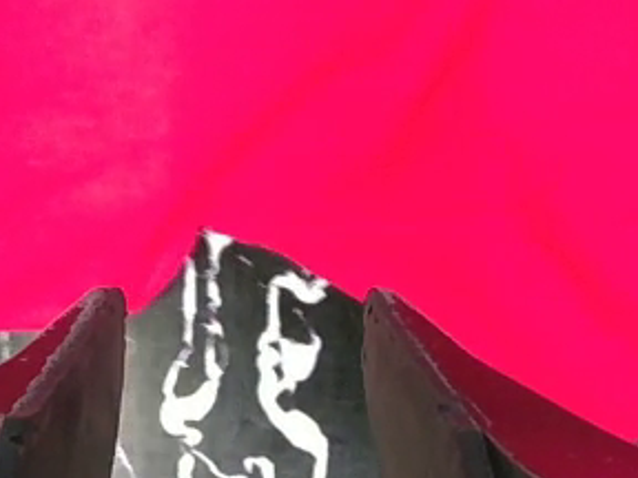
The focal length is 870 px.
<question>Find the distance between point column 89, row 213 and the camera.
[1] 345mm [2] 596mm</question>
<answer>1</answer>
<question>What is the depth value of point column 508, row 120?
[1] 332mm [2] 648mm</question>
<answer>1</answer>
<question>How far does point column 180, row 129 lie from the point of view of this shot?
[1] 209mm [2] 344mm [3] 127mm [4] 568mm</question>
<answer>2</answer>
<question>How far is point column 173, row 105 located from point column 89, row 213?
[1] 151mm [2] 249mm [3] 55mm [4] 92mm</question>
<answer>3</answer>
<question>I'd like the distance from the camera to point column 173, row 105.
[1] 183mm [2] 345mm</question>
<answer>2</answer>
<question>I'd like to know the distance between point column 623, row 133 and point column 583, row 255.
[1] 13mm [2] 48mm [3] 92mm [4] 25mm</question>
<answer>2</answer>
